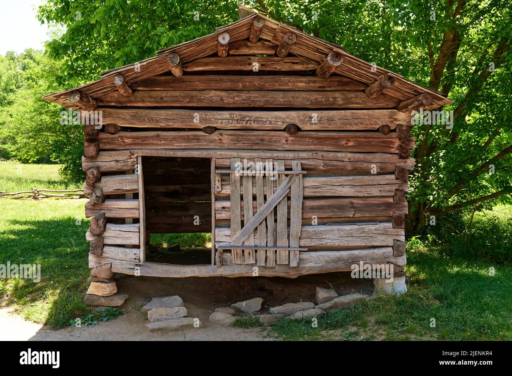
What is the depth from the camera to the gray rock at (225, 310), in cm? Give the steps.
Edge pixels: (215, 309), (235, 312)
Actual size across the view ≈ 35.9 cm
Size in the image = √((235 − 215)² + (312 − 309)²) = 20 px
Focal length ≈ 420 px
Depth = focal length × actual size ÷ size in the image = 420 × 35.9 ÷ 20 = 753.9 cm
